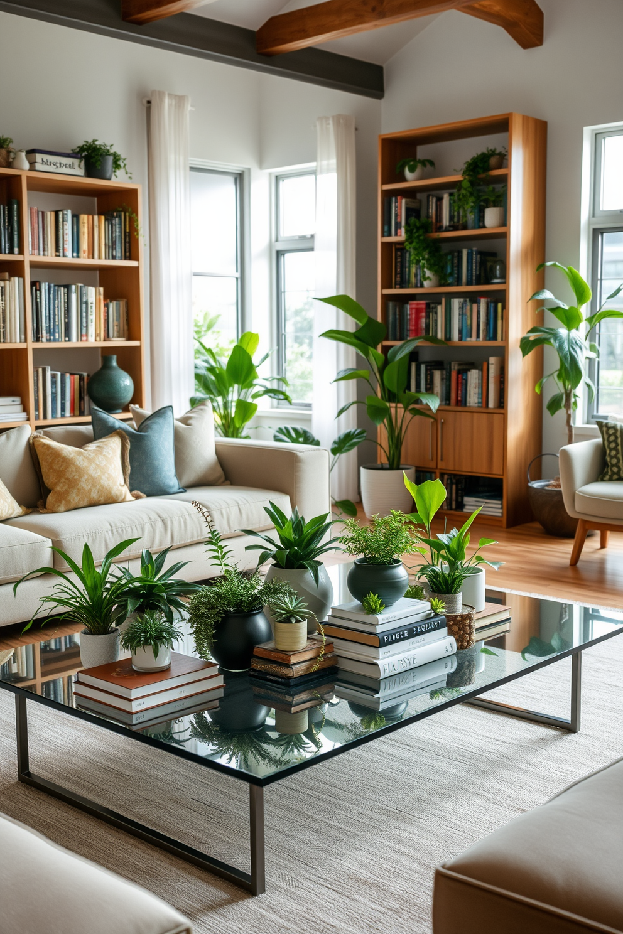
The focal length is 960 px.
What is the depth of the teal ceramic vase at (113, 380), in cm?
538.3
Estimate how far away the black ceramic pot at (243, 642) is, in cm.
229.5
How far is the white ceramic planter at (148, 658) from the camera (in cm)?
215.6
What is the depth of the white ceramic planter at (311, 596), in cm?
249.2
